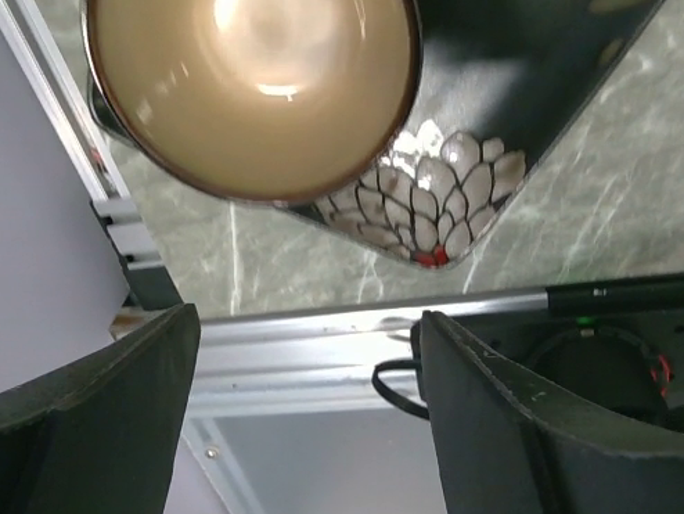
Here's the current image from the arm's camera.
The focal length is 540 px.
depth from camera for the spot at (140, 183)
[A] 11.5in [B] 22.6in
A
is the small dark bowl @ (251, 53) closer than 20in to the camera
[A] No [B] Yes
B
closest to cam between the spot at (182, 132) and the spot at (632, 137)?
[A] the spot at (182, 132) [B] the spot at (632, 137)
A
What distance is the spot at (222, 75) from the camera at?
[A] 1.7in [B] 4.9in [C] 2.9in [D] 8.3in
D
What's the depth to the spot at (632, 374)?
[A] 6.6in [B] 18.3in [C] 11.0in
C
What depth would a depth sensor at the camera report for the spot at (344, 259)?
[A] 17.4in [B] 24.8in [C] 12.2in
C
